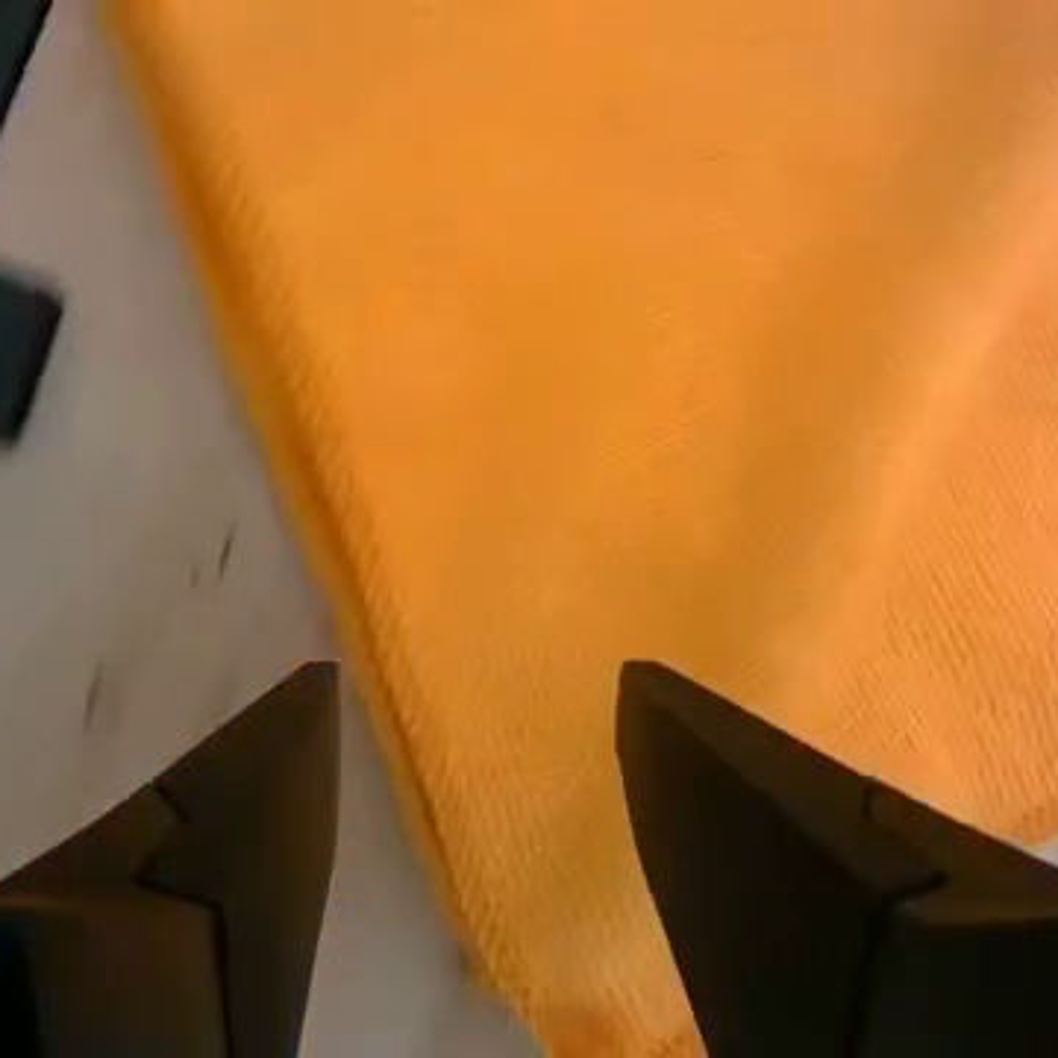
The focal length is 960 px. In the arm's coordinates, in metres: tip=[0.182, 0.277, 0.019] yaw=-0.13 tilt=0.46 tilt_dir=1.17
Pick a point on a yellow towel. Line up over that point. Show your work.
Yellow towel: at (786, 318)
Going straight down, the gripper lands at: (445, 677)
Gap right in the picture ≈ 0.061 m
Gap up in the picture ≈ 0.061 m
Picture right, in the arm's axes = (cos(yaw), sin(yaw)) = (cos(-0.13), sin(-0.13)) = (0.992, -0.130)
Picture up, in the arm's axes = (-sin(yaw), cos(yaw)) = (0.130, 0.992)
Move = gap right × picture right + gap up × picture up = 0.061 × (0.992, -0.130) + 0.061 × (0.130, 0.992) = (0.068, 0.053) m
Goal = tip + move = (0.182, 0.277) + (0.068, 0.053) = (0.250, 0.330) m
Distance to move = √(0.068² + 0.053²) = 0.086 m
Already lined up (within 0.02 m)? 0.086 ≥ 0.02, so no
